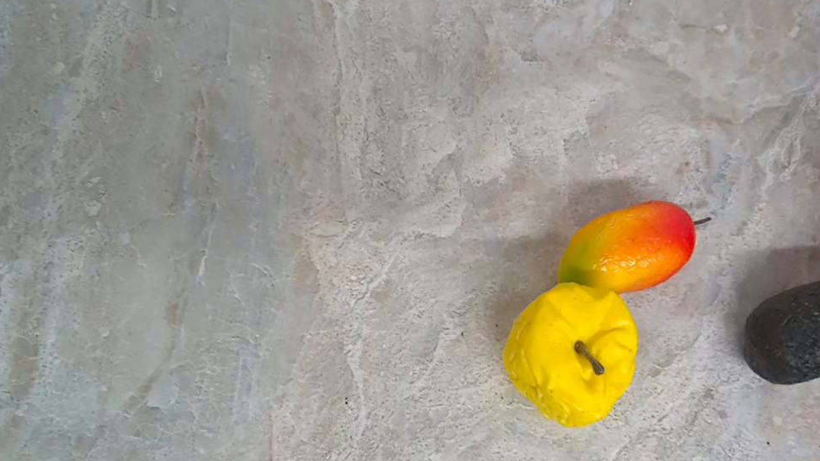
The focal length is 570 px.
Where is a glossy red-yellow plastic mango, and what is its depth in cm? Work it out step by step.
Position in the image: (631, 249)
Opposite edges: (559, 271), (695, 231)
Size in pixels = √((695 - 559)² + (271 - 231)²) = 142 px
True size ≈ 7.8 cm
Depth = focal length × true size / size in pixels = 570 × 7.8 / 142 = 31.3 cm
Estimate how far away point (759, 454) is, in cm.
33.2
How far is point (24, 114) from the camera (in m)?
0.323
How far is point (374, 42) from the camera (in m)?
0.355
